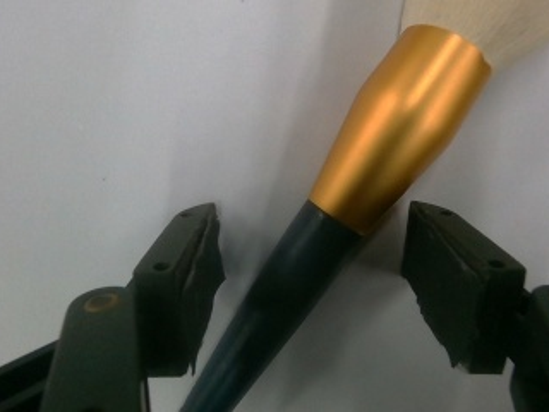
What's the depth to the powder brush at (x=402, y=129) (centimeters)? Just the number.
8.0
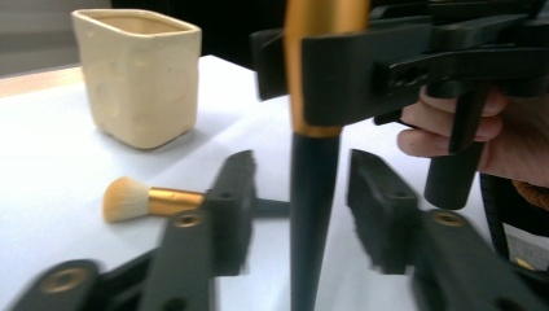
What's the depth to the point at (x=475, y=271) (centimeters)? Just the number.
5.2
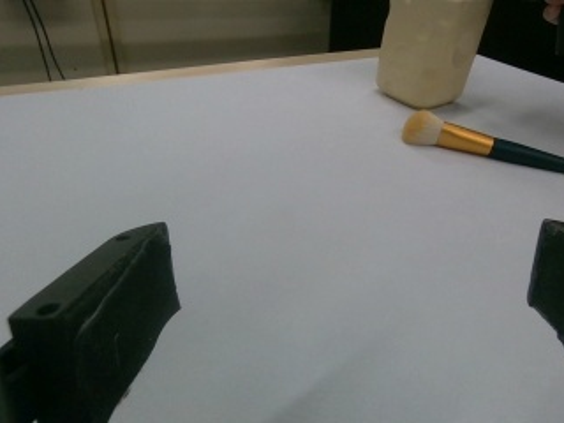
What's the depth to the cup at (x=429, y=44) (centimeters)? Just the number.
35.9
